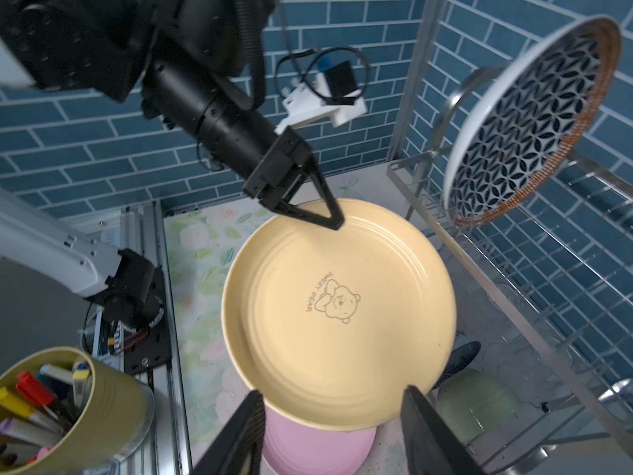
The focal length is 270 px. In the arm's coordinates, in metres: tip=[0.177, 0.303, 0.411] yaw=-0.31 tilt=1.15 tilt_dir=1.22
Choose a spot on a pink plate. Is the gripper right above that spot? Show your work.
Pink plate: pixel (300, 449)
Going straight down, the gripper lands at: (304, 462)
Gap right in the picture ≈ -0.006 m
Gap up in the picture ≈ 0.015 m
Picture right, in the arm's axes = (cos(yaw), sin(yaw)) = (cos(-0.31), sin(-0.31)) = (0.952, -0.305)
Picture up, in the arm's axes = (-sin(yaw), cos(yaw)) = (0.305, 0.952)
Move = gap right · picture right + gap up · picture up = -0.006 · (0.952, -0.305) + 0.015 · (0.305, 0.952) = (-0.001, 0.016) m
Goal = tip + move = (0.177, 0.303) + (-0.001, 0.016) = (0.176, 0.319) m
Distance to move = √((-0.001)² + 0.016²) = 0.016 m
Lined up (within 0.02 m)? 0.016 < 0.02, so yes
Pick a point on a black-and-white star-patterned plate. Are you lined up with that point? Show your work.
Black-and-white star-patterned plate: pixel (522, 129)
Going straight down, the gripper lands at: (304, 462)
Gap right in the picture ≈ 0.236 m
Gap up in the picture ≈ 0.278 m
Picture right, in the arm's axes = (cos(yaw), sin(yaw)) = (cos(-0.31), sin(-0.31)) = (0.952, -0.305)
Picture up, in the arm's axes = (-sin(yaw), cos(yaw)) = (0.305, 0.952)
Move = gap right · picture right + gap up · picture up = 0.236 · (0.952, -0.305) + 0.278 · (0.305, 0.952) = (0.309, 0.193) m
Goal = tip + move = (0.177, 0.303) + (0.309, 0.193) = (0.486, 0.496) m
Distance to move = √(0.309² + 0.193²) = 0.364 m
Lined up (within 0.02 m)? 0.364 ≥ 0.02, so no
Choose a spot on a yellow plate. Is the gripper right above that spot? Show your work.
Yellow plate: pixel (337, 315)
Going straight down, the gripper lands at: (304, 462)
Gap right in the picture ≈ 0.021 m
Gap up in the picture ≈ 0.089 m
Picture right, in the arm's axes = (cos(yaw), sin(yaw)) = (cos(-0.31), sin(-0.31)) = (0.952, -0.305)
Picture up, in the arm's axes = (-sin(yaw), cos(yaw)) = (0.305, 0.952)
Move = gap right · picture right + gap up · picture up = 0.021 · (0.952, -0.305) + 0.089 · (0.305, 0.952) = (0.047, 0.078) m
Goal = tip + move = (0.177, 0.303) + (0.047, 0.078) = (0.224, 0.381) m
Distance to move = √(0.047² + 0.078²) = 0.091 m
Lined up (within 0.02 m)? 0.091 ≥ 0.02, so no
